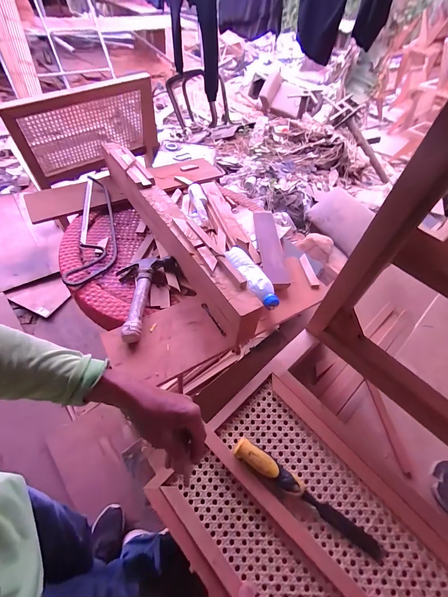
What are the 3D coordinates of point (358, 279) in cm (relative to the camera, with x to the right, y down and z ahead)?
(20.8, -2.9, 42.2)

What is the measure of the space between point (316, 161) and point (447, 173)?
6.999ft

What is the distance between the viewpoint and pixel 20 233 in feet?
5.059

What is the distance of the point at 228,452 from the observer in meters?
0.466

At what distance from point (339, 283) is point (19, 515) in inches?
24.48

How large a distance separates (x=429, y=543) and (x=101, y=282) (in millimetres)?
745

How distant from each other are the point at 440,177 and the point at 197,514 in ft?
1.826

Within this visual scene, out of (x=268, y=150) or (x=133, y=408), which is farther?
(x=268, y=150)

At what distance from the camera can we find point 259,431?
0.479 m

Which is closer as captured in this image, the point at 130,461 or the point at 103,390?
the point at 103,390

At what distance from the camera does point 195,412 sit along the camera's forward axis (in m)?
0.388

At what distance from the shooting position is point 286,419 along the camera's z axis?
1.587 feet

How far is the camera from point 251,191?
186.2cm

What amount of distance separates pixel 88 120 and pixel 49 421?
1.154m

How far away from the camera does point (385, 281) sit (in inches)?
30.34

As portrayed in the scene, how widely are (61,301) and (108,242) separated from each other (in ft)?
2.666

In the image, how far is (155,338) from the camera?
54.2 cm

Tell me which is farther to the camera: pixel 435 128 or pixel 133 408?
pixel 133 408

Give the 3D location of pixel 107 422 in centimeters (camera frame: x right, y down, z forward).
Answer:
(-49.2, 52.4, 115.3)

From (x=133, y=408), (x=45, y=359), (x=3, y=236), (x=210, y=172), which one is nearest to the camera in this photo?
(x=45, y=359)

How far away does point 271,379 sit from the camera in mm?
513

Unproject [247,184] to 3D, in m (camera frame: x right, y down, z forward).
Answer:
(0.166, -0.792, 1.893)

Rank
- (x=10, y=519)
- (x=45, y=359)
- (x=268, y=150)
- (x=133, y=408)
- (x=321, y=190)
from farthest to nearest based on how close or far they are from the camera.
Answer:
(x=268, y=150) > (x=321, y=190) > (x=10, y=519) > (x=133, y=408) > (x=45, y=359)
